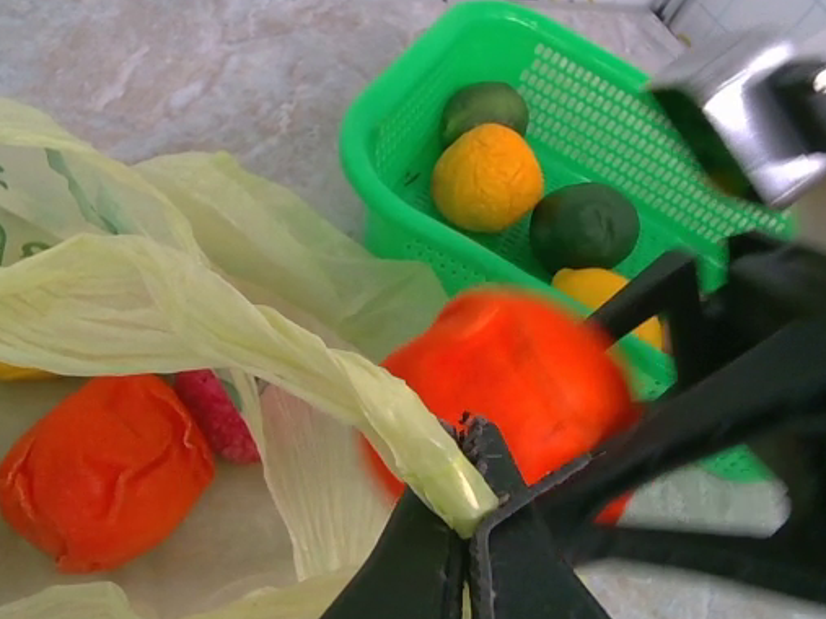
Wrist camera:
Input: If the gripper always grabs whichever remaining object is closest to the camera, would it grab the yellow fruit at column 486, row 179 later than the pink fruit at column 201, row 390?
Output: yes
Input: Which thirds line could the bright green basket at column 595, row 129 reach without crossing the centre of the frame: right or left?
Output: right
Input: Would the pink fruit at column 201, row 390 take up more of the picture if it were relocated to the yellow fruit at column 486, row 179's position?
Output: no
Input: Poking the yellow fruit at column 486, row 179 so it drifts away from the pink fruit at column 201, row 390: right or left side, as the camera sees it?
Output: left
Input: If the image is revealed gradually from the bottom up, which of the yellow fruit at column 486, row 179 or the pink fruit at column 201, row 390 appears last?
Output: the yellow fruit
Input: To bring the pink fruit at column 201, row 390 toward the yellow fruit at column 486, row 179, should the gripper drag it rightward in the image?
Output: yes
